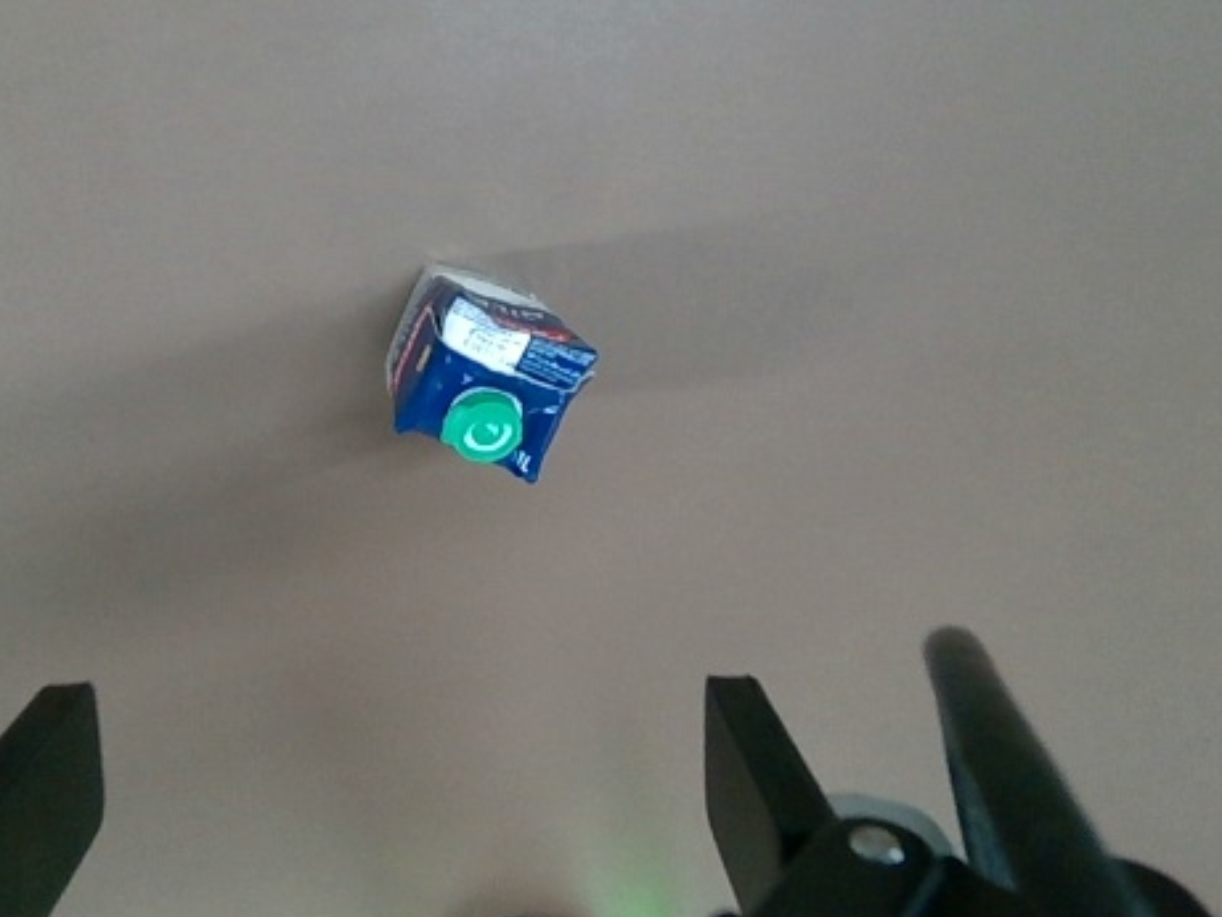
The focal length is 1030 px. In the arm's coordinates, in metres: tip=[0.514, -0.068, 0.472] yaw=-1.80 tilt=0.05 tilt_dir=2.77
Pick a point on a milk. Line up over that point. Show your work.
Milk: pixel (491, 382)
Going straight down, the gripper lands at: (443, 352)
Offset right in the picture ≈ 0.021 m
Offset up in the picture ≈ -0.014 m
Picture right, in the arm's axes = (cos(yaw), sin(yaw)) = (cos(-1.80), sin(-1.80)) = (-0.227, -0.974)
Picture up, in the arm's axes = (-sin(yaw), cos(yaw)) = (0.974, -0.227)
Move = offset right × picture right + offset up × picture up = 0.021 × (-0.227, -0.974) + (-0.014) × (0.974, -0.227) = (-0.018, -0.017) m
Goal = tip + move = (0.514, -0.068) + (-0.018, -0.017) = (0.496, -0.085) m
Length of the move = √((-0.018)² + (-0.017)²) = 0.025 m
Lined up to begin with (within 0.02 m)? 0.025 ≥ 0.02, so no
